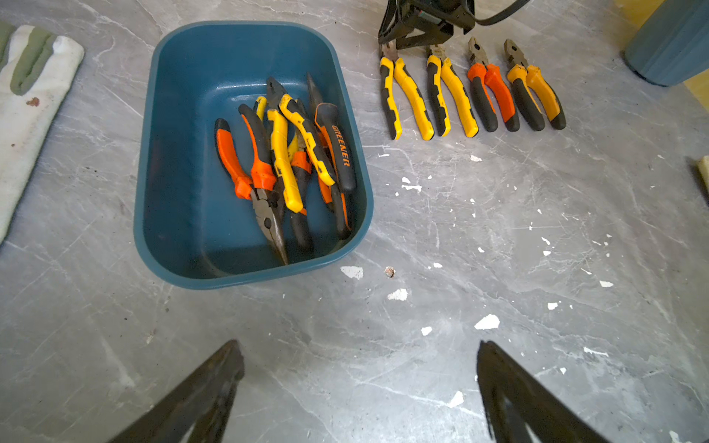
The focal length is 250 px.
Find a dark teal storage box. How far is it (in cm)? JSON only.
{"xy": [200, 242], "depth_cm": 22.1}
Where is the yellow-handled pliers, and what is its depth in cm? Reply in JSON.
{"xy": [392, 67], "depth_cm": 33.1}
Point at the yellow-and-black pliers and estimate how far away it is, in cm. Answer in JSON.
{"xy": [523, 76], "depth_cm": 36.2}
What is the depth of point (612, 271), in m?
0.279
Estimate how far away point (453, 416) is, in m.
0.205
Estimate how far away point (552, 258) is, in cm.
27.5
